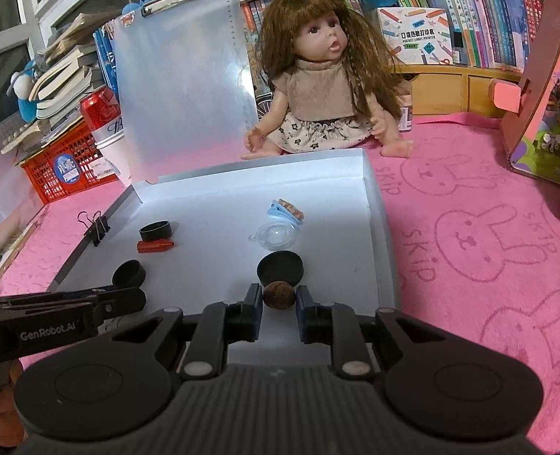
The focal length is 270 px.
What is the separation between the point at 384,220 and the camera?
17.5cm

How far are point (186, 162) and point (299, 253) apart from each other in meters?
0.257

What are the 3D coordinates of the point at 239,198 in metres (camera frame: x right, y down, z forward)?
(-0.044, -0.031, 0.288)

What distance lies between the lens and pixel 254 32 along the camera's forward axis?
33.6 cm

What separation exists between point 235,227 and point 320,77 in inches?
8.41

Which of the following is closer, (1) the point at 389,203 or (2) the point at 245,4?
(1) the point at 389,203

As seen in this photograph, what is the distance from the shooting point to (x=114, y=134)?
36.4 centimetres

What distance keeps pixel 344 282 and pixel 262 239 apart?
0.273 feet

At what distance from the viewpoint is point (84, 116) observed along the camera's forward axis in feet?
1.089

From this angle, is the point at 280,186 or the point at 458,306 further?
the point at 280,186

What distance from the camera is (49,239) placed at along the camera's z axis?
0.361 meters

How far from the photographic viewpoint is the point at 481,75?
0.973ft

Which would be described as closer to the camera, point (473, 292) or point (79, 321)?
point (79, 321)

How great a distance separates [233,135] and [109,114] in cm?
21.6

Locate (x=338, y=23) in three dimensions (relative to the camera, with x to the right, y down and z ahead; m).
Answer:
(0.071, -0.247, 0.254)

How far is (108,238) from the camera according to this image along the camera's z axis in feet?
0.929

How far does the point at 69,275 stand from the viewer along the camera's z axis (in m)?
0.223

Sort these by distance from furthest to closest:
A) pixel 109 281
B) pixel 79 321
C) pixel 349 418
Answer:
pixel 109 281 > pixel 79 321 > pixel 349 418

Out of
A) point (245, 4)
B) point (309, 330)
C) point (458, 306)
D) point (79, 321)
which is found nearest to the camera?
point (309, 330)

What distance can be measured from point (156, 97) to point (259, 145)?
0.195 m

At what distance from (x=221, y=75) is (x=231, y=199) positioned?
0.200m

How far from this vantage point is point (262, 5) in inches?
12.54

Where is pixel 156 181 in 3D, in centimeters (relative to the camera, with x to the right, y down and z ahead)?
(-16.2, -6.0, 32.6)
